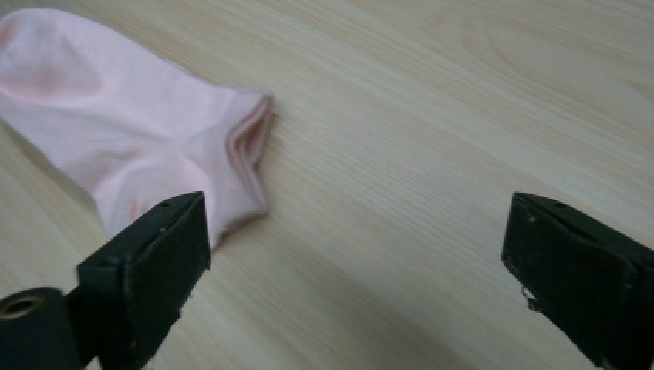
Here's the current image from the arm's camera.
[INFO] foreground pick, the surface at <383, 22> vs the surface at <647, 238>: The surface at <647, 238>
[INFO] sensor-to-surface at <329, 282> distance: 14 cm
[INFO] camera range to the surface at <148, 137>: 18 cm
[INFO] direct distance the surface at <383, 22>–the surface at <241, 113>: 10 cm
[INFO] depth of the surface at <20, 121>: 18 cm
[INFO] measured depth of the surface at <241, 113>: 17 cm
